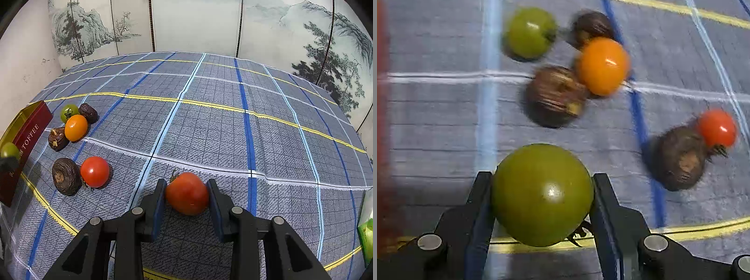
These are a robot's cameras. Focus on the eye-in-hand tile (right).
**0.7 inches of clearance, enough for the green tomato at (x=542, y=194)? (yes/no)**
no

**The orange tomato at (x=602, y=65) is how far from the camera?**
approx. 0.20 meters

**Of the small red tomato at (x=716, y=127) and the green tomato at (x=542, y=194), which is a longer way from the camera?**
the small red tomato

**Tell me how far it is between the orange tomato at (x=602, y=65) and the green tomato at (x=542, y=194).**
approx. 0.12 meters

